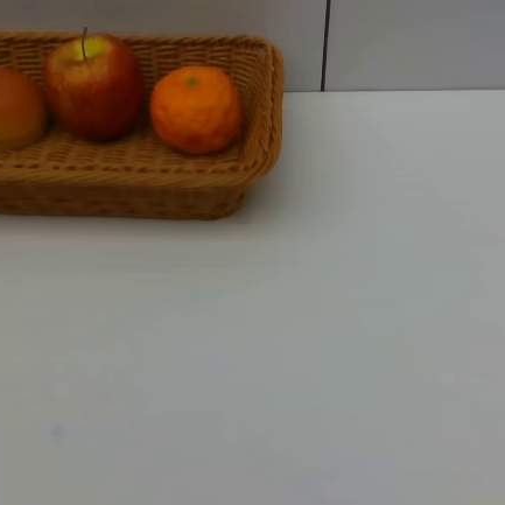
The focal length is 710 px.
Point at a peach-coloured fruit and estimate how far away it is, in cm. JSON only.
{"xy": [5, 105], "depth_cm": 58.1}
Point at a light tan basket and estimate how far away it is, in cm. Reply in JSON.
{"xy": [83, 188], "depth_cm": 52.4}
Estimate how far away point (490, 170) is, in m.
0.609
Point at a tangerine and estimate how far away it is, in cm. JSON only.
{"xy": [196, 109], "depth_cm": 56.7}
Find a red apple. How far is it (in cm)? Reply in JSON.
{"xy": [92, 88], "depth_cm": 57.0}
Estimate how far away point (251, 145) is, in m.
0.577
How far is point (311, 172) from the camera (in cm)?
60.7
